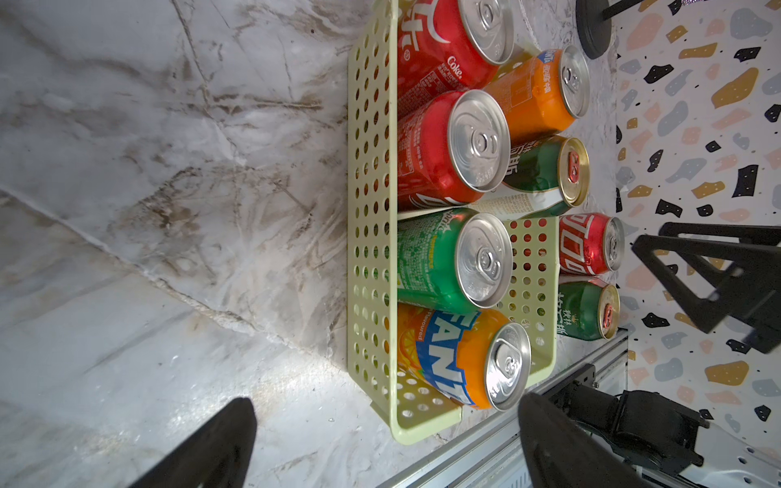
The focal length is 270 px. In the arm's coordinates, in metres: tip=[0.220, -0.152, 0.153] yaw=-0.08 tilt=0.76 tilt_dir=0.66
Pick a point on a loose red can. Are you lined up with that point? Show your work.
Loose red can: pixel (590, 244)
Going straight down, the gripper lands at: (279, 326)
Offset right in the image ≈ 0.281 m
Offset up in the image ≈ 0.063 m
Image right, in the arm's axes = (cos(yaw), sin(yaw)) = (cos(-0.08), sin(-0.08)) = (0.997, -0.080)
Image up, in the arm's axes = (-sin(yaw), cos(yaw)) = (0.080, 0.997)
Move = offset right × image right + offset up × image up = 0.281 × (0.997, -0.080) + 0.063 × (0.080, 0.997) = (0.285, 0.040) m
Target = tip + move = (0.220, -0.152) + (0.285, 0.040) = (0.505, -0.112) m
Length of the move = √(0.285² + 0.040²) = 0.288 m
Lined up (within 0.02 m)? 0.288 ≥ 0.02, so no
